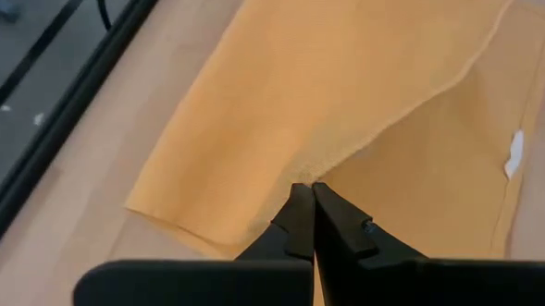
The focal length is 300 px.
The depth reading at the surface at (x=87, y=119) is 37.7 centimeters.
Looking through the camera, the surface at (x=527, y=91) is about 36.3 centimeters away.
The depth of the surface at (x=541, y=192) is 32.0 centimeters.
